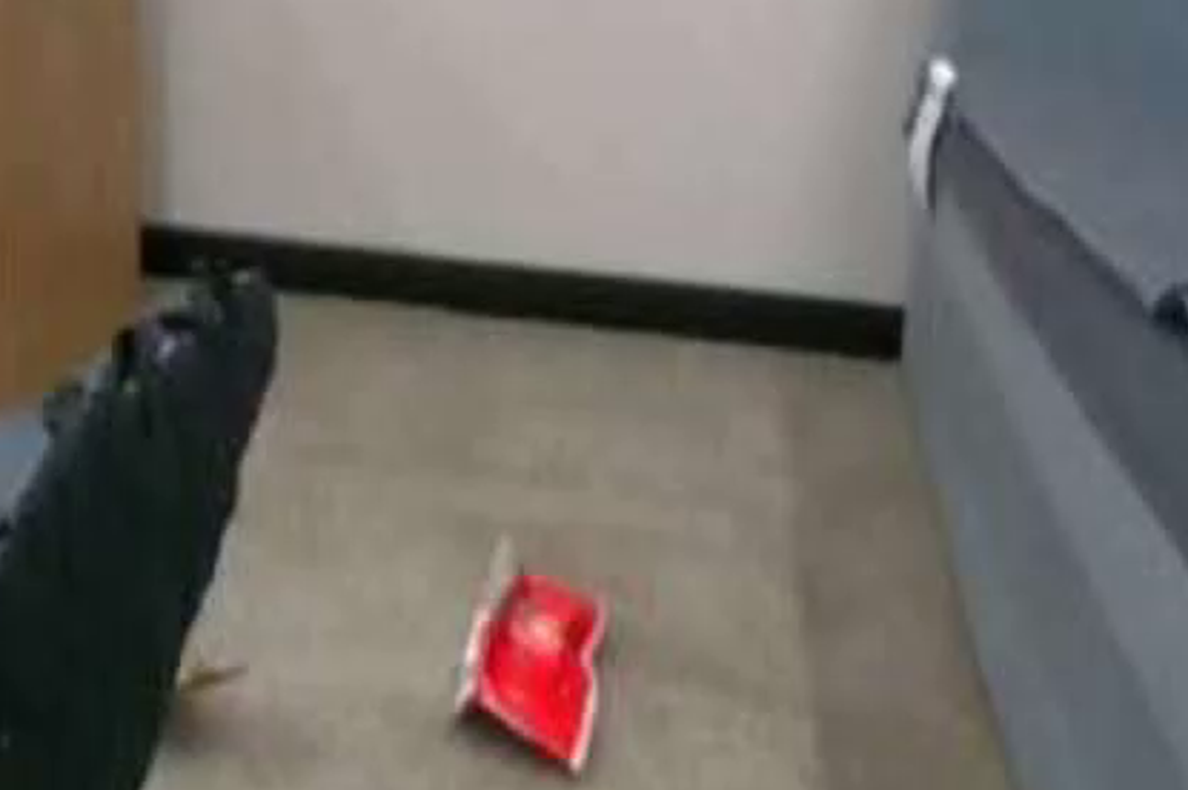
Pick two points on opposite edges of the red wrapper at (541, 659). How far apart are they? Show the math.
Real span ≈ 9.0 cm
Edges: (471, 635), (595, 678)
Span in the image = √((595 − 471)² + (678 − 635)²) = 131 px
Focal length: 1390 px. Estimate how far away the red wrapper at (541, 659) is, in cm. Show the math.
Distance = focal length × real span / span in the image = 1390 × 9.0 / 131 = 95.5 cm
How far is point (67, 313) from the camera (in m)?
1.299
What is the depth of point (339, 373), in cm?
137.5
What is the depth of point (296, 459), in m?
1.213
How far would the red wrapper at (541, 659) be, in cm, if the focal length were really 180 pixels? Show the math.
Distance = focal length × real span / span in the image = 180 × 9.0 / 131 = 12.4 cm
